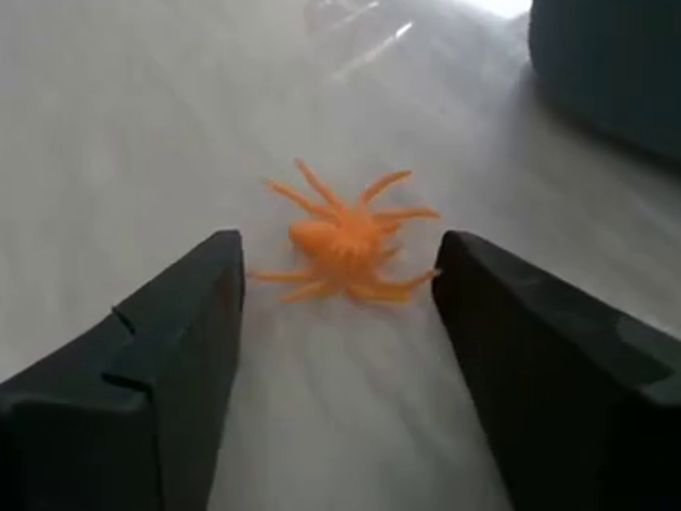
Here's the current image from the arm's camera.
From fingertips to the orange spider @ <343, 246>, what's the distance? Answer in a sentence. The gap from the gripper tips to the orange spider @ <343, 246> is around 7 mm.
